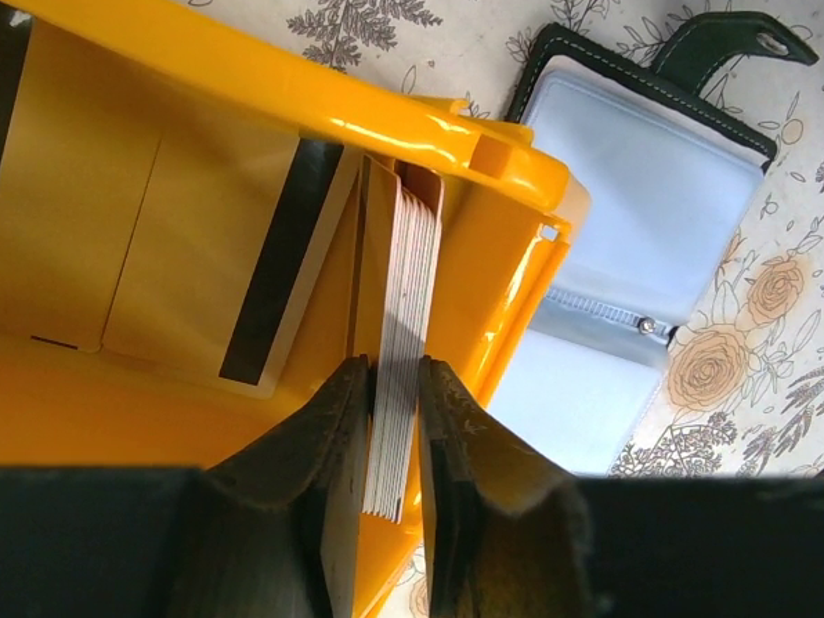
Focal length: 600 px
Question: Suppose the arm on whichever side of the frame is closer handles the yellow bin located at (42, 364). Is that the left-side arm?
Answer: yes

Question: Laying a cloth over one half of the frame, left or right, which half leaves the part of the card holder located at (668, 161) uncovered?
Answer: left

Question: Would the test x > width / 2 evaluate to true for the card holder located at (668, 161)?
Answer: yes

